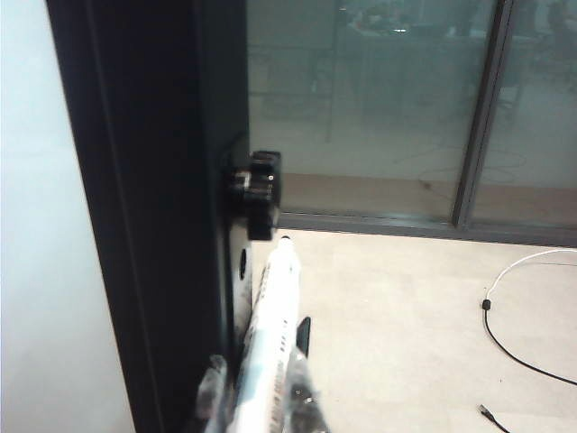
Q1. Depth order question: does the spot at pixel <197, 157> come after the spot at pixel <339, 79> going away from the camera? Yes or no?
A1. no

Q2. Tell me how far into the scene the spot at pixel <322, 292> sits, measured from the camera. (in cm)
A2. 147.6

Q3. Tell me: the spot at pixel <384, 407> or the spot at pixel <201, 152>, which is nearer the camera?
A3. spot at pixel <201, 152>

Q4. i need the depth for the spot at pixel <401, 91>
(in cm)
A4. 160.5

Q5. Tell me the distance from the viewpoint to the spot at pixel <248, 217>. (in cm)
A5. 9.5

